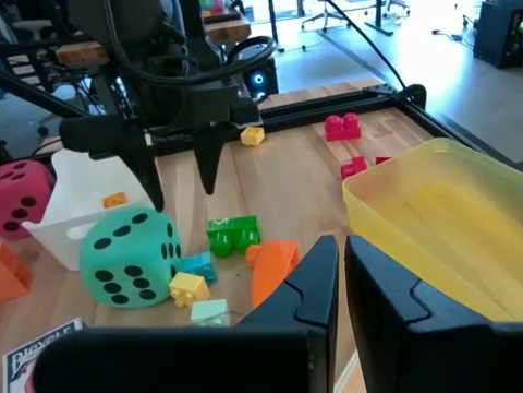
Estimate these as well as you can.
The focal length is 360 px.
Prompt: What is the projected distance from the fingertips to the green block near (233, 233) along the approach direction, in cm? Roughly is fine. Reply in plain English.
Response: Still 29 centimetres.

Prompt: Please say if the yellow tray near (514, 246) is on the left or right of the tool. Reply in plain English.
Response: right

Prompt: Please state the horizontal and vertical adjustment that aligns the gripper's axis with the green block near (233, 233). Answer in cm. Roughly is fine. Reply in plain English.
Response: To center the green block near (233, 233) on the tool axis, the gripper moves 11 centimetres to the left and 14 centimetres down.

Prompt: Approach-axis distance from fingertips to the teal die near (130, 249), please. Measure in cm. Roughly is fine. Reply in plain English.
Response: Roughly 21 centimetres.

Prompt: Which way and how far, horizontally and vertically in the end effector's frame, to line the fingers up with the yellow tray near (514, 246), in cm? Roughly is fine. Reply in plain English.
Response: You'd move 23 centimetres to the right and 15 centimetres down.

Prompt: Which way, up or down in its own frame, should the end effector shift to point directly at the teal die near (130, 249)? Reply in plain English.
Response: To aim directly at the teal die near (130, 249), the end effector must shift, in its own frame, down.

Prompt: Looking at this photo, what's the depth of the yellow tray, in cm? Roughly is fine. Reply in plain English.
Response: The camera is 42 centimetres from the yellow tray.

